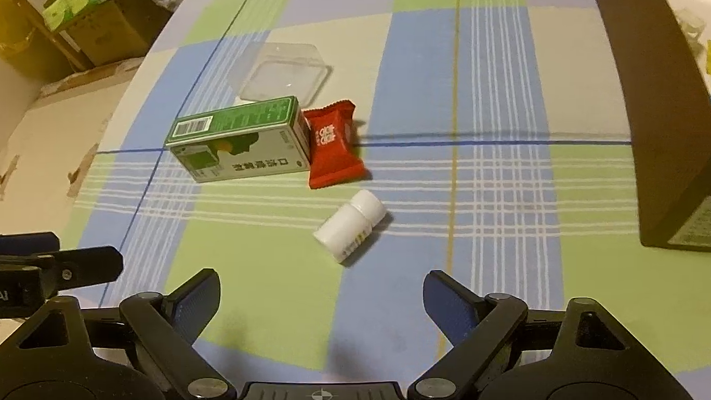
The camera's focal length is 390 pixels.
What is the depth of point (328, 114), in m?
0.307
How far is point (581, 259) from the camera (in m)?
0.207
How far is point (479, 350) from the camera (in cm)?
6.9
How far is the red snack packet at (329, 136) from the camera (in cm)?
32.1
